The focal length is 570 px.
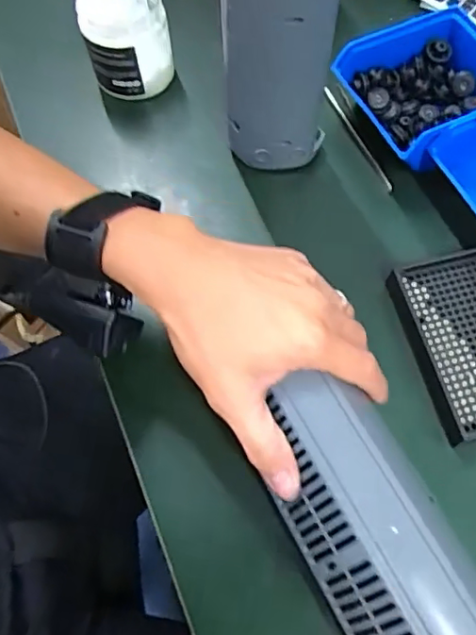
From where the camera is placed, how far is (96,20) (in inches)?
18.82

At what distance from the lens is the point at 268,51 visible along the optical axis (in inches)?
20.15

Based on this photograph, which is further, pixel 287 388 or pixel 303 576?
pixel 303 576

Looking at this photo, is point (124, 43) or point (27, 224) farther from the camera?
point (124, 43)

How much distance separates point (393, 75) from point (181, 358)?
0.353 meters

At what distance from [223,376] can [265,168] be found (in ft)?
0.790

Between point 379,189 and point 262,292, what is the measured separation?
224mm

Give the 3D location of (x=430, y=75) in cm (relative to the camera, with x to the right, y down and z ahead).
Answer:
(18.1, -22.8, 50.9)

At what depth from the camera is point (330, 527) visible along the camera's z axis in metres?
0.318

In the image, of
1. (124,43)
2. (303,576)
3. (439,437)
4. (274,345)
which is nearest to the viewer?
(274,345)

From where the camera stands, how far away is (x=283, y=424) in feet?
1.090

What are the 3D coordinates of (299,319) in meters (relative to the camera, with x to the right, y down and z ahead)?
(0.035, 0.001, 0.319)

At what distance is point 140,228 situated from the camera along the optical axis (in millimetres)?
330

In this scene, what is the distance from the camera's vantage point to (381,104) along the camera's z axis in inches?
19.88

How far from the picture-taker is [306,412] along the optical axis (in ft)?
1.083

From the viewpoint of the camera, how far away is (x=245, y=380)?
0.319 metres

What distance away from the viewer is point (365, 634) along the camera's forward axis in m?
0.312

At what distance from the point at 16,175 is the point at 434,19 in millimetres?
388

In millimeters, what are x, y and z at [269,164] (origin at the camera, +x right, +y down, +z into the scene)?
(27, -134, 489)

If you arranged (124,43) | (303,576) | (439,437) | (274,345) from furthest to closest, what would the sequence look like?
(124,43) > (439,437) > (303,576) > (274,345)

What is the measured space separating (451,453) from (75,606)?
12.86 inches

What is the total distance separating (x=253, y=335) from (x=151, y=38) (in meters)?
0.324
